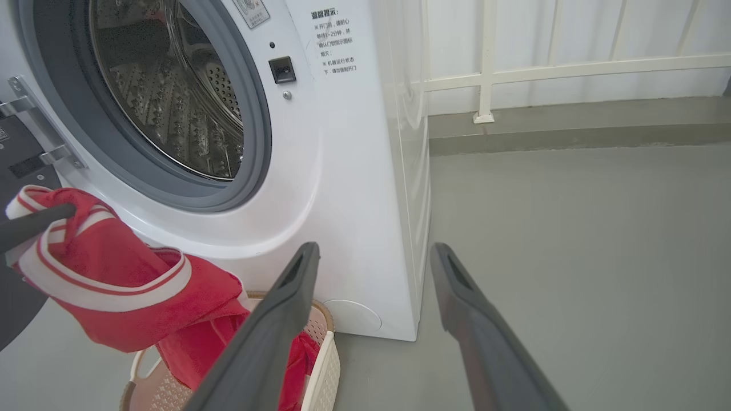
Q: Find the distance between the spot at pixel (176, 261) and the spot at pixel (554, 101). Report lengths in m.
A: About 1.383m.
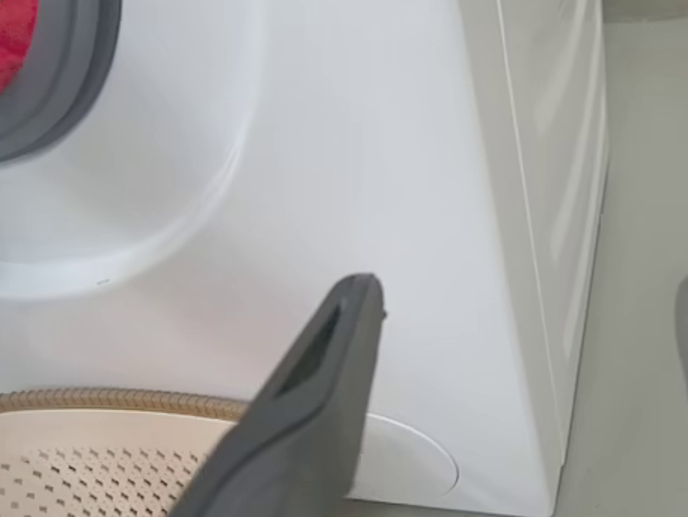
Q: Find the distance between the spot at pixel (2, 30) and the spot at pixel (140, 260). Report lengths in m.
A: About 0.126m.
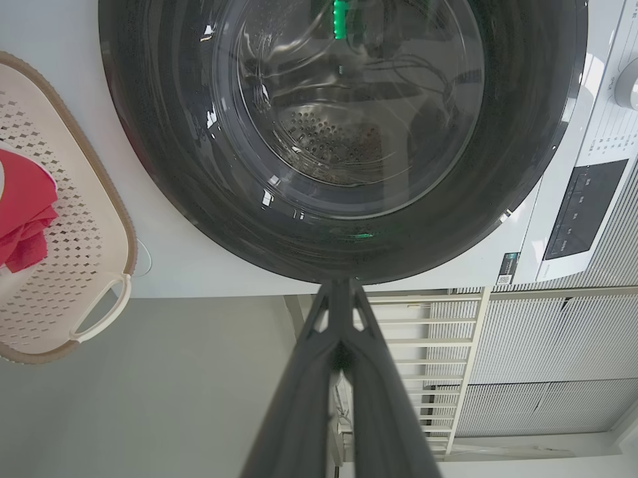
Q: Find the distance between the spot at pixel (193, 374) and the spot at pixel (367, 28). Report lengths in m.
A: About 0.866m.
